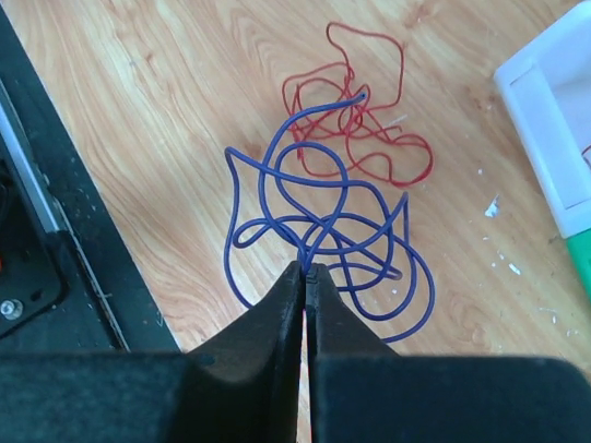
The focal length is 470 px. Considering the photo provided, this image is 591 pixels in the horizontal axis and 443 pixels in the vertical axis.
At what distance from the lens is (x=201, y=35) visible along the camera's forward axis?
1.287 ft

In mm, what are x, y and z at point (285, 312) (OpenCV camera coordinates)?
(-2, 19, 100)

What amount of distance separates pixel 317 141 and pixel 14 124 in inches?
10.28

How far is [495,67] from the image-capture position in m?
0.337

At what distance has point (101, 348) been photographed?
33.0 cm

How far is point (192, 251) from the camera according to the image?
0.339m

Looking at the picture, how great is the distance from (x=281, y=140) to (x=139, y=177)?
0.366ft

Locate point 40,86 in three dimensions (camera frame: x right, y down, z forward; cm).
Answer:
(-21.9, -11.7, 41.6)

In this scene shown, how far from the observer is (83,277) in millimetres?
351

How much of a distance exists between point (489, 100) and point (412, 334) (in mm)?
177

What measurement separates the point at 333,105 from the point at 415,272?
0.447 ft

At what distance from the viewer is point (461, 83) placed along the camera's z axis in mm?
338

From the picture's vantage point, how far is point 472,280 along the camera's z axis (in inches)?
11.71

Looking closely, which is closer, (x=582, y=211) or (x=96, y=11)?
(x=582, y=211)

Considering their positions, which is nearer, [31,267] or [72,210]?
[31,267]

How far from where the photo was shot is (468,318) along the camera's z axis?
292mm

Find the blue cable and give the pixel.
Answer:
(337, 240)

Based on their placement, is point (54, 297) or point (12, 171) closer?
point (54, 297)
